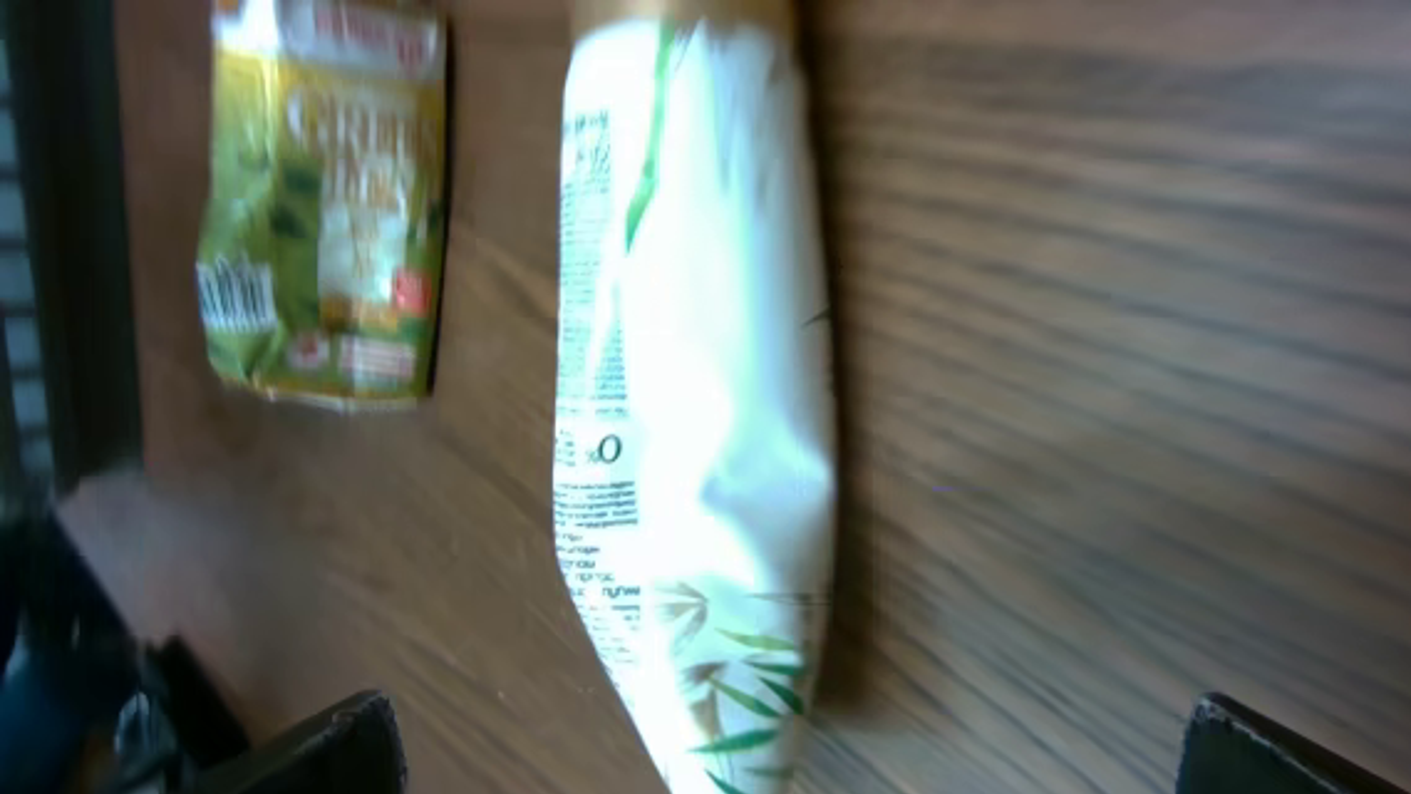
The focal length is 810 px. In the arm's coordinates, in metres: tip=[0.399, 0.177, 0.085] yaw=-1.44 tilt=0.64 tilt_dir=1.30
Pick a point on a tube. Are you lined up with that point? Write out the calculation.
Tube: pixel (690, 467)
Spot straight below the gripper: (1038, 540)
Offset right in the image ≈ -0.062 m
Offset up in the image ≈ 0.015 m
Image right, in the arm's axes = (cos(yaw), sin(yaw)) = (cos(-1.44), sin(-1.44)) = (0.130, -0.991)
Image up, in the arm's axes = (-sin(yaw), cos(yaw)) = (0.991, 0.130)
Move = offset right × image right + offset up × image up = -0.062 × (0.130, -0.991) + 0.015 × (0.991, 0.130) = (0.007, 0.063) m
Target = tip + move = (0.399, 0.177) + (0.007, 0.063) = (0.406, 0.240) m
Distance to move = √(0.007² + 0.063²) = 0.063 m
Lined up (within 0.02 m)? 0.063 ≥ 0.02, so no
